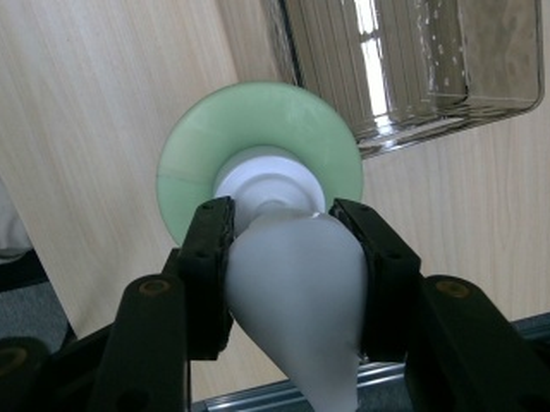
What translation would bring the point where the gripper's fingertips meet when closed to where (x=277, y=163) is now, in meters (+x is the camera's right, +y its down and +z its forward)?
(-0.001, -0.021, 0.015)

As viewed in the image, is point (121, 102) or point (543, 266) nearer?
point (121, 102)

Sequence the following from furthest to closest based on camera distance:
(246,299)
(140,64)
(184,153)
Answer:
(140,64) > (184,153) > (246,299)

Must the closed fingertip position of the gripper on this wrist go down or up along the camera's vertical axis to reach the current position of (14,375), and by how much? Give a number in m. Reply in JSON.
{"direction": "down", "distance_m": 0.018}

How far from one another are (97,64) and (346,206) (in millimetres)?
261

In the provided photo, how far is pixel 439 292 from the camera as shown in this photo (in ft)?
0.238

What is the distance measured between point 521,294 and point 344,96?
10.84 inches

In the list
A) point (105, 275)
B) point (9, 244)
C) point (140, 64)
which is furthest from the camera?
point (9, 244)

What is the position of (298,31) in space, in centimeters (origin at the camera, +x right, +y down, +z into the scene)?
(1.8, -13.8, 29.6)

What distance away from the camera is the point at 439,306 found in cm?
6.8

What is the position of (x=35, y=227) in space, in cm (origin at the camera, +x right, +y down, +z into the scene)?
(-21.3, 1.9, 31.7)

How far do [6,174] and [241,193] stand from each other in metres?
0.282

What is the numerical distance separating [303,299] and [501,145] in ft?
1.106

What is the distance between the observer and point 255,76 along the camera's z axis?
0.990ft

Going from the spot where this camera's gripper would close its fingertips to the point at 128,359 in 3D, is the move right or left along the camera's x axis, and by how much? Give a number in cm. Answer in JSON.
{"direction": "left", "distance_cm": 2.3}

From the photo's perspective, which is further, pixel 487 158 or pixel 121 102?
pixel 487 158

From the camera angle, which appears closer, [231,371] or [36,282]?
[231,371]

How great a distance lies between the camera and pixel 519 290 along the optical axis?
0.393 metres

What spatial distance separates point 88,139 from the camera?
0.301 meters

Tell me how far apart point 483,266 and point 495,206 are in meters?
0.062

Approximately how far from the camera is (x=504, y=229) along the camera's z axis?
369 millimetres

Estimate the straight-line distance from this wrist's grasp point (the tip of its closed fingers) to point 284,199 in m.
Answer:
0.011

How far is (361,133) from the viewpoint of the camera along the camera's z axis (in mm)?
321

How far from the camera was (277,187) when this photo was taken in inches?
4.75

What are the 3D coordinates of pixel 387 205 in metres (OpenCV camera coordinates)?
(0.102, -0.001, 0.348)

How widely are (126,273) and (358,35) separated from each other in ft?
0.949

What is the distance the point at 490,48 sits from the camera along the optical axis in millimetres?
284
